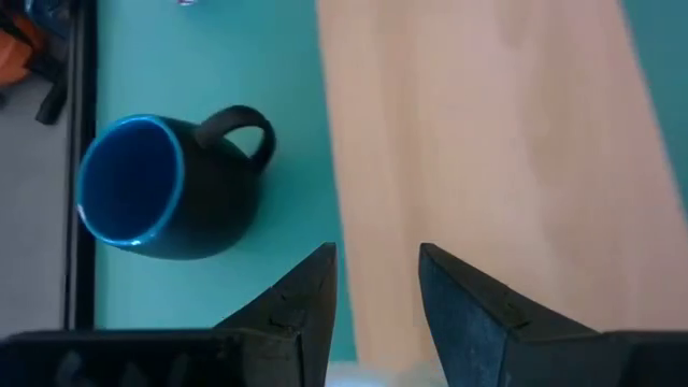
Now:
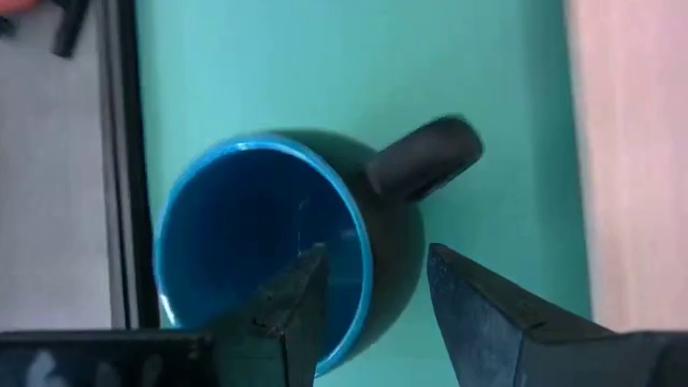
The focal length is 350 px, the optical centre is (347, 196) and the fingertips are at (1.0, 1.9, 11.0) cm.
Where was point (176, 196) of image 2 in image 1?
[89, 162]
